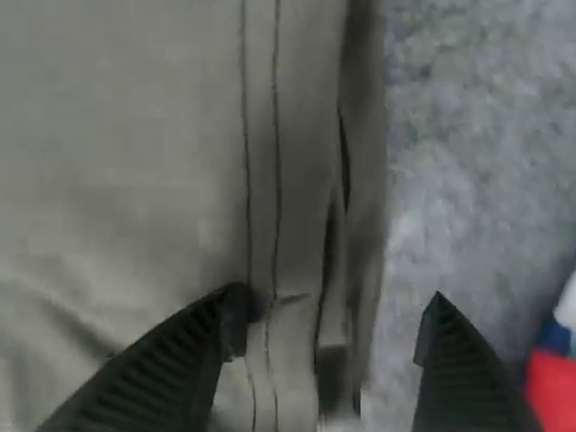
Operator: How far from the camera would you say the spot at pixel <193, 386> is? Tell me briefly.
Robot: The depth is 9.4 cm.
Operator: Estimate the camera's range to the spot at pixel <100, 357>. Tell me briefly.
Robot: I'd estimate 14.8 cm.
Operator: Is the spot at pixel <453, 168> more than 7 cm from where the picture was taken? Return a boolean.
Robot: True
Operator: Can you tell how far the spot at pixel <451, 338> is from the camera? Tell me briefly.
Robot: Looks like 11.0 cm.
